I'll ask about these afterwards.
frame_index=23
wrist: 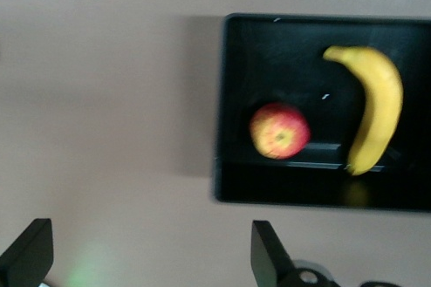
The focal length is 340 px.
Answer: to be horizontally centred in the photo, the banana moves left.
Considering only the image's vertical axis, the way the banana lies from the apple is up.
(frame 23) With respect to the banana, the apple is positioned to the left in the frame.
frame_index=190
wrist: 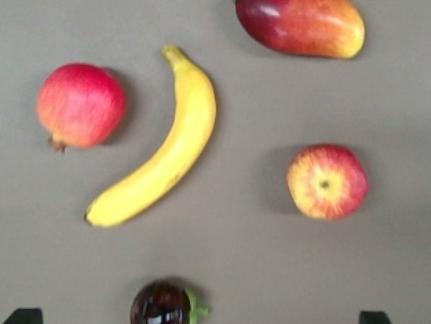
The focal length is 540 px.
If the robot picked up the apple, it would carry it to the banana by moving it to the left in the frame.
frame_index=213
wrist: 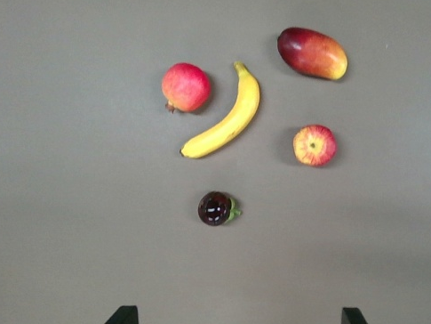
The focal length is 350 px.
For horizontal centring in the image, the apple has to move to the left.
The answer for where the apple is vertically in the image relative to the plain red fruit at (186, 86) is down.
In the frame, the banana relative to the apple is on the left.
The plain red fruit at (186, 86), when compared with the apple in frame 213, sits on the left.
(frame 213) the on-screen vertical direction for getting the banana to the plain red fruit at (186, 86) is up
